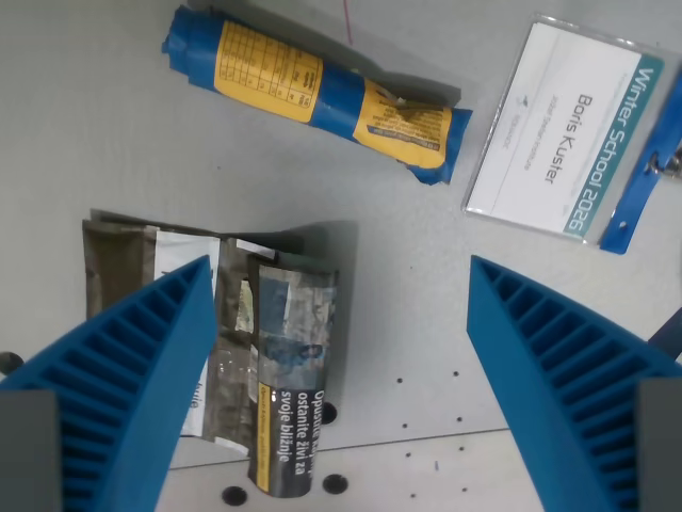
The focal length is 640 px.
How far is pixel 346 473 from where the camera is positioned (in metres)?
0.445

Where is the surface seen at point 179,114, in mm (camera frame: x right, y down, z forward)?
(-87, -78, 340)

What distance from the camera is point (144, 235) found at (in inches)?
14.45

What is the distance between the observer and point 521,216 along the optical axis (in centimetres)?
36.6

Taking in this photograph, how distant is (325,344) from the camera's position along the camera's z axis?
36.4 cm

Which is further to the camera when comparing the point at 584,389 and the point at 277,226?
the point at 277,226

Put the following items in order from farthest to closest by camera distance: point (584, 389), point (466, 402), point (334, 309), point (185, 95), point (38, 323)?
1. point (466, 402)
2. point (38, 323)
3. point (334, 309)
4. point (185, 95)
5. point (584, 389)

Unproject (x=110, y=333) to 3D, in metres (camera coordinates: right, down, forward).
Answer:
(-0.044, 0.013, 0.121)

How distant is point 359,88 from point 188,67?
81 millimetres

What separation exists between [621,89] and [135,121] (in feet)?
0.835

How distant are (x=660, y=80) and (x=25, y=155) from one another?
0.336 metres

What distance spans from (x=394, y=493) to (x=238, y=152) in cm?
26.2

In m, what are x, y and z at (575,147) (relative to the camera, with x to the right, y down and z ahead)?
(0.125, -0.062, 0.350)

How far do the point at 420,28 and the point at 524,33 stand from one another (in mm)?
53

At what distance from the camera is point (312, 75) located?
0.304 metres

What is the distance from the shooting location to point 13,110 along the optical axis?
0.337 m

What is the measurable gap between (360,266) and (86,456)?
0.940 ft

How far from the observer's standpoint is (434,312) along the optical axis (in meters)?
0.393

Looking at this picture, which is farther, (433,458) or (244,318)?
(433,458)

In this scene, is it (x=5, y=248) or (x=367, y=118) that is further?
(x=5, y=248)

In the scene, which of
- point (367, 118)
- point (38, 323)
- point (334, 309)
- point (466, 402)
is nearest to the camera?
point (367, 118)

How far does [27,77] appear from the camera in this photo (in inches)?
13.03

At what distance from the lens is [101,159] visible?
0.350 meters
